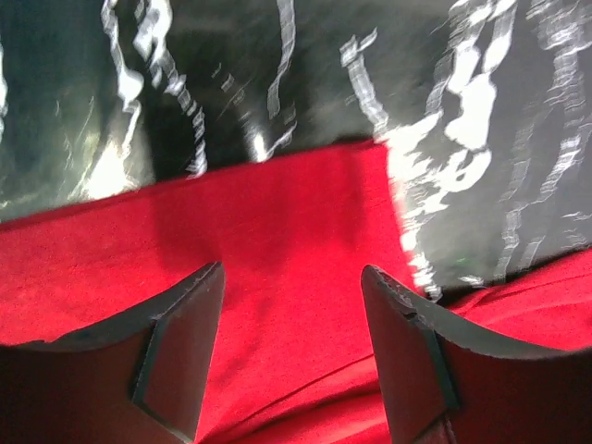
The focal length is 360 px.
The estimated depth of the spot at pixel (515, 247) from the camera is 203 millimeters.
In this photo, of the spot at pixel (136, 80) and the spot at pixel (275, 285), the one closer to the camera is the spot at pixel (136, 80).
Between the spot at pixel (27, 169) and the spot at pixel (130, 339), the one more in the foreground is the spot at pixel (130, 339).
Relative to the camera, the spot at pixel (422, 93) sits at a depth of 152 millimeters.
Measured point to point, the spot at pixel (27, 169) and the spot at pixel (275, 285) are 107 millimeters apart.
